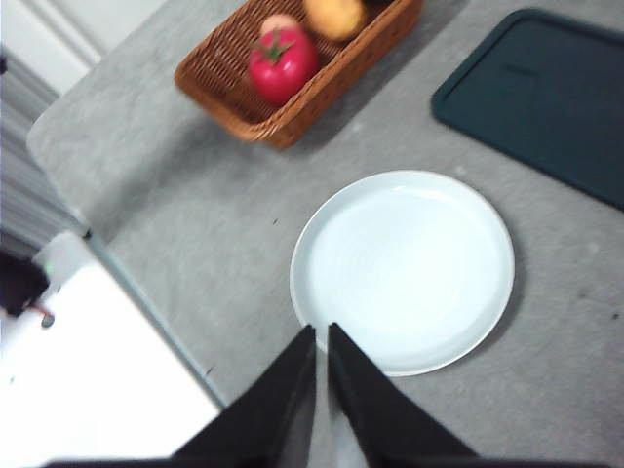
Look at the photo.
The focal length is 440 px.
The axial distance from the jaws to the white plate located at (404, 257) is 24.7 cm.
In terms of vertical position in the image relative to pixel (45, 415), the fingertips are further up.
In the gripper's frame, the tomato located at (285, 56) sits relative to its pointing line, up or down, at 7.8 cm up.
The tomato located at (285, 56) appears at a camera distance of 47.3 cm.
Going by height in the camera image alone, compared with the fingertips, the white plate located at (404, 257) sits higher.
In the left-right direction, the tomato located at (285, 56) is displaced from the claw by 3.7 cm to the left.
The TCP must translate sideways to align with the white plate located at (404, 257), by 7.4 cm to the right.
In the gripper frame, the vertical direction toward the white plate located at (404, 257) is down.
